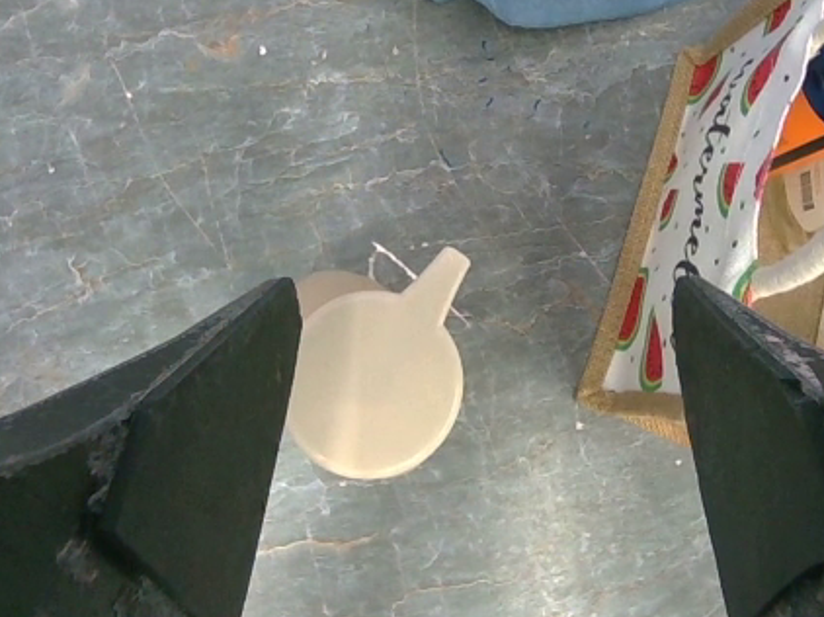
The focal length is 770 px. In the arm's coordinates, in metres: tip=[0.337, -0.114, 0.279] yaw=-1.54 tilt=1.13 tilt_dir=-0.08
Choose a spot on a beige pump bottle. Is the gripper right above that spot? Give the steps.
Beige pump bottle: at (375, 381)
Where the gripper would land: (439, 318)
Gap right in the image ≈ -0.016 m
Gap up in the image ≈ -0.015 m
Image right, in the arm's axes = (cos(yaw), sin(yaw)) = (cos(-1.54), sin(-1.54)) = (0.031, -1.000)
Image up, in the arm's axes = (-sin(yaw), cos(yaw)) = (1.000, 0.031)
Move = gap right × image right + gap up × image up = -0.016 × (0.031, -1.000) + (-0.015) × (1.000, 0.031) = (-0.015, 0.016) m
Target = tip + move = (0.337, -0.114) + (-0.015, 0.016) = (0.322, -0.098) m
Length of the move = √((-0.015)² + 0.016²) = 0.022 m
Lined up (within 0.02 m)? 0.022 ≥ 0.02, so no
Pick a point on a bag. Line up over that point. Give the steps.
Bag: at (688, 227)
Where the gripper would land: (439, 318)
Gap right in the image ≈ 0.138 m
Gap up in the image ≈ 0.055 m
Image right, in the arm's axes = (cos(yaw), sin(yaw)) = (cos(-1.54), sin(-1.54)) = (0.031, -1.000)
Image up, in the arm's axes = (-sin(yaw), cos(yaw)) = (1.000, 0.031)
Move = gap right × image right + gap up × image up = 0.138 × (0.031, -1.000) + 0.055 × (1.000, 0.031) = (0.059, -0.136) m
Target = tip + move = (0.337, -0.114) + (0.059, -0.136) = (0.396, -0.250) m
Length of the move = √(0.059² + (-0.136)²) = 0.148 m
Lined up already (within 0.02 m)? 0.148 ≥ 0.02, so no
